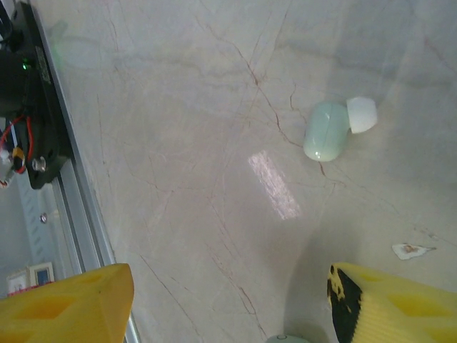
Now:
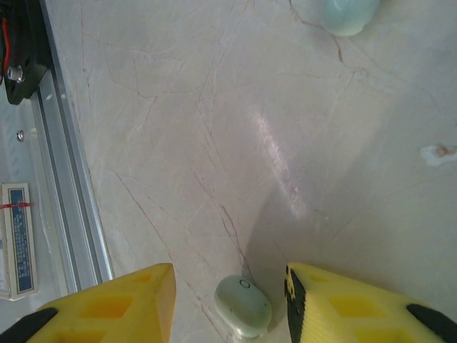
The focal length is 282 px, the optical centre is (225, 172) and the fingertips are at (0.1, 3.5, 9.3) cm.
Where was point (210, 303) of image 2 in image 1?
out of view
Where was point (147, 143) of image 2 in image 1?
[168, 230]
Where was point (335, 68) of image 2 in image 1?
[319, 180]
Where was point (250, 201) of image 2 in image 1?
[264, 284]
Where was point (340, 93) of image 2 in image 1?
[326, 199]
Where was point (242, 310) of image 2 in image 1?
out of view
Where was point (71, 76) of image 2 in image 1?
[92, 167]
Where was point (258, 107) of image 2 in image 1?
[262, 206]
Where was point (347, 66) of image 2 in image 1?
[328, 179]
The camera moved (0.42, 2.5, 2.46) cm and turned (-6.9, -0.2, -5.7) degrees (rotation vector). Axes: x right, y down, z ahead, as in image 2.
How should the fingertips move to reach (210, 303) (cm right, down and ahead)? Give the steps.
In image 1: out of view, so can't triangulate
Depth by eye ≈ 11.7 cm
Right of the camera = (x - centre x) * depth / focal length = (210 - 225) * 11.7 / 282 = -0.6 cm
Down from the camera = (y - centre y) * depth / focal length = (303 - 172) * 11.7 / 282 = 5.4 cm
From the fingertips = (right, down, depth) - fingertips = (-0.6, 5.4, 11.7) - (0.1, 3.5, 9.3) = (-0.7, 1.9, 2.4) cm
If I closed now, would that point be between the fingertips? no
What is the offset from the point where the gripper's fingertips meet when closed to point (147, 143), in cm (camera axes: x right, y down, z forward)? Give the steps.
In image 1: (168, 230)
Lens distortion: small
Corrected for the turn = (168, 230) rotated by (6.9, 0.2, 5.7) degrees = (166, 190)
Disparity in y = 190 - 143 = 47 px
Pixels from centre = 190 - 172 = 18 px
Depth = (focal length * move down - pixels from centre * move ahead) / disparity = (282 * 2.5 - 18 * 2.46) / 47 = (705 - 44.28) / 47 = 660.72 / 47 = 14.1 cm
Right of the camera = (x - centre x) * depth / focal length = (147 - 225) * 14.1 / 282 = -3.9 cm
Down from the camera = (y - centre y) * depth / focal length = (143 - 172) * 14.1 / 282 = -1.4 cm
From the fingertips = (right, down, depth) - fingertips = (-3.9, -1.4, 14.1) - (0.1, 3.5, 9.3) = (-4.0, -4.9, 4.8) cm
If I closed now, would that point be between the fingertips? no
